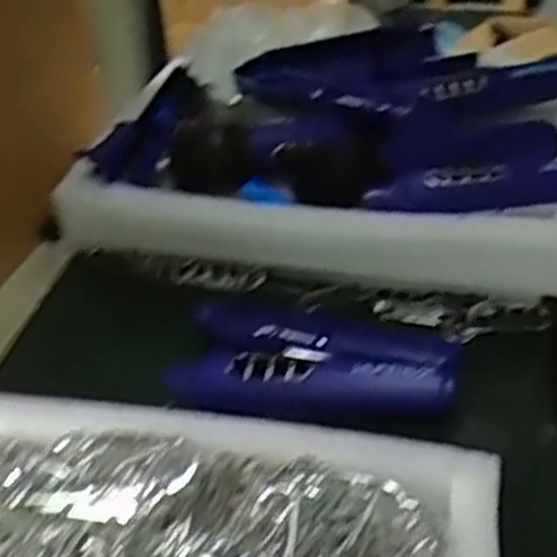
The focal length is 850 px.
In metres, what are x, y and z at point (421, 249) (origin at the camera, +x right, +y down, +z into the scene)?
(0.089, -0.018, 0.527)

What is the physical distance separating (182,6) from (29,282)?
29.41 inches

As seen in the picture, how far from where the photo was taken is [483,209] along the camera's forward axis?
52.9 cm

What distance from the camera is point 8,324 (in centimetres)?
60.9

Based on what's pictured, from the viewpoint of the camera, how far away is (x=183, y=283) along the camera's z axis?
2.078ft

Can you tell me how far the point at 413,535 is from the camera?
0.380 metres

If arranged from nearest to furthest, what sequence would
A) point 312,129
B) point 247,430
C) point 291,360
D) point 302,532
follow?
point 302,532 → point 247,430 → point 291,360 → point 312,129

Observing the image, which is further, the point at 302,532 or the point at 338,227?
the point at 338,227

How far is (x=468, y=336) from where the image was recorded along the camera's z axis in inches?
22.00

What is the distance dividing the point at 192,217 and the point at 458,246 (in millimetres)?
176

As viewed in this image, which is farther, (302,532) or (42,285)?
(42,285)

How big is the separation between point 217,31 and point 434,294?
347 mm

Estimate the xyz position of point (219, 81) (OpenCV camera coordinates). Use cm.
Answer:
(-5.0, -16.7, 72.2)

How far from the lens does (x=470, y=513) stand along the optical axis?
0.377 m

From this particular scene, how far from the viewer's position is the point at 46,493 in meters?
0.399

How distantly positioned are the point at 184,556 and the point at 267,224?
0.253 m

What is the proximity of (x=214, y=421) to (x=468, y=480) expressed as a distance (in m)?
0.131

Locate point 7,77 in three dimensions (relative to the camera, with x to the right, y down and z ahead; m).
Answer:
(-0.183, -0.136, 0.586)

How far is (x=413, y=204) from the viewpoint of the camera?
1.744 ft

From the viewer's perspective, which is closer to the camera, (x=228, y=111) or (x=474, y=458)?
(x=474, y=458)

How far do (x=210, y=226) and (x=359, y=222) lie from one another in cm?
10.1

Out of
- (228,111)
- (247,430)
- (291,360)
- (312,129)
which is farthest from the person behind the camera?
(228,111)

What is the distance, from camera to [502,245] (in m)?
0.522
